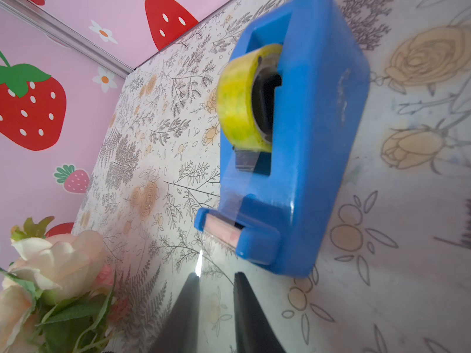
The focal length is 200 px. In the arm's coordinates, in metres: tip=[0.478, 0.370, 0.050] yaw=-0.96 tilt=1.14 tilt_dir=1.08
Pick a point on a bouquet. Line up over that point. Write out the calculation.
Bouquet: pixel (46, 314)
Going straight down, the gripper lands at: (256, 286)
Error right in the image ≈ -0.149 m
Error up in the image ≈ -0.020 m
Image right, in the arm's axes = (cos(yaw), sin(yaw)) = (cos(-0.96), sin(-0.96)) = (0.574, -0.819)
Image up, in the arm's axes = (-sin(yaw), cos(yaw)) = (0.819, 0.574)
Move = error right × image right + error up × image up = -0.149 × (0.574, -0.819) + (-0.020) × (0.819, 0.574) = (-0.102, 0.111) m
Goal = tip + move = (0.478, 0.370) + (-0.102, 0.111) = (0.376, 0.481) m
Length of the move = √((-0.102)² + 0.111²) = 0.151 m
Lined up already (within 0.02 m)? 0.151 ≥ 0.02, so no
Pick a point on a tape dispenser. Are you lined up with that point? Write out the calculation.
Tape dispenser: pixel (294, 81)
Going straight down, the gripper lands at: (256, 286)
Error right in the image ≈ 0.059 m
Error up in the image ≈ 0.066 m
Image right, in the arm's axes = (cos(yaw), sin(yaw)) = (cos(-0.96), sin(-0.96)) = (0.574, -0.819)
Image up, in the arm's axes = (-sin(yaw), cos(yaw)) = (0.819, 0.574)
Move = error right × image right + error up × image up = 0.059 × (0.574, -0.819) + 0.066 × (0.819, 0.574) = (0.088, -0.010) m
Goal = tip + move = (0.478, 0.370) + (0.088, -0.010) = (0.566, 0.360) m
Length of the move = √(0.088² + (-0.010)²) = 0.089 m
Lined up (within 0.02 m)? 0.089 ≥ 0.02, so no
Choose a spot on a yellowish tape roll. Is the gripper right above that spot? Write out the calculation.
Yellowish tape roll: pixel (245, 135)
Going straight down, the gripper lands at: (256, 286)
Error right in the image ≈ 0.036 m, ignoring height (the point only appears left of the landing spot because of the viewpoint)
Error up in the image ≈ 0.054 m
Image right, in the arm's axes = (cos(yaw), sin(yaw)) = (cos(-0.96), sin(-0.96)) = (0.574, -0.819)
Image up, in the arm's axes = (-sin(yaw), cos(yaw)) = (0.819, 0.574)
Move = error right × image right + error up × image up = 0.036 × (0.574, -0.819) + 0.054 × (0.819, 0.574) = (0.065, 0.002) m
Goal = tip + move = (0.478, 0.370) + (0.065, 0.002) = (0.543, 0.372) m
Length of the move = √(0.065² + 0.002²) = 0.065 m
Lined up (within 0.02 m)? 0.065 ≥ 0.02, so no
